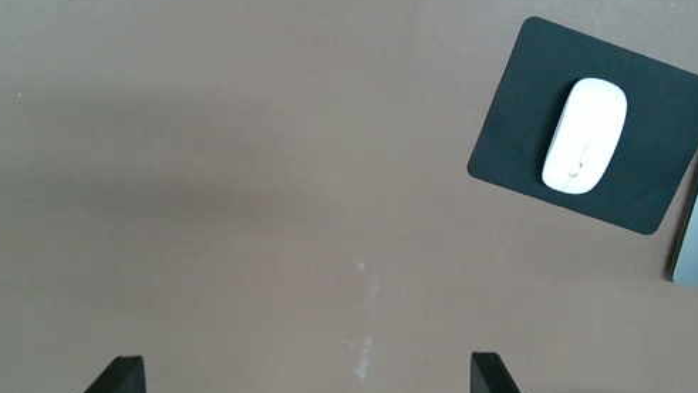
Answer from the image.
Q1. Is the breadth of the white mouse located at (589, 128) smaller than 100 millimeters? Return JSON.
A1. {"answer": true}

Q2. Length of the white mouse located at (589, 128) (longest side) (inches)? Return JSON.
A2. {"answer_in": 4.4}

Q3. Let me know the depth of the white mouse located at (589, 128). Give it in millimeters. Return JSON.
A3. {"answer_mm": 512}

